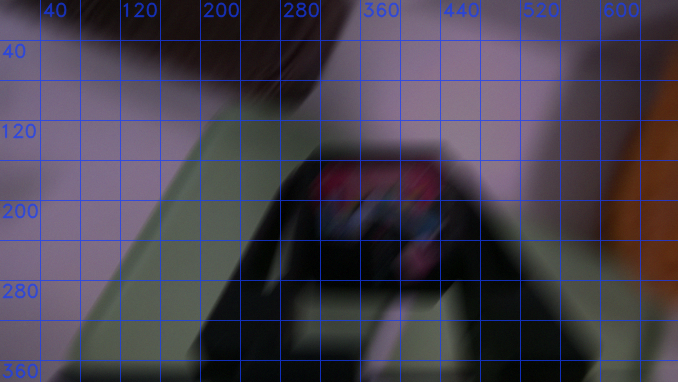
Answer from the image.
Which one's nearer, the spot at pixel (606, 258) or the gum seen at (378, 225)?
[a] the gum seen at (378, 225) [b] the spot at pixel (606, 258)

a

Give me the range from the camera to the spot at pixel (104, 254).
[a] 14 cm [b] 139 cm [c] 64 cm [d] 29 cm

d

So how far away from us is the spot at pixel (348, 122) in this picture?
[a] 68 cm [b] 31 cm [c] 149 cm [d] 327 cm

b

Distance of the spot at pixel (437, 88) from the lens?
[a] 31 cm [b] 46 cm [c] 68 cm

a

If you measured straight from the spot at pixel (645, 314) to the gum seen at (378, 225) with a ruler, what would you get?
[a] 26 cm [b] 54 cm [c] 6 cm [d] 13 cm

a

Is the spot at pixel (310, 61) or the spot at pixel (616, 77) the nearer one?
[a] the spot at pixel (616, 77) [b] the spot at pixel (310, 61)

b

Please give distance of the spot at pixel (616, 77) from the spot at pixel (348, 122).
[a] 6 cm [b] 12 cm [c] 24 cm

c

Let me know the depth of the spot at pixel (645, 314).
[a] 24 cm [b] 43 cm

a

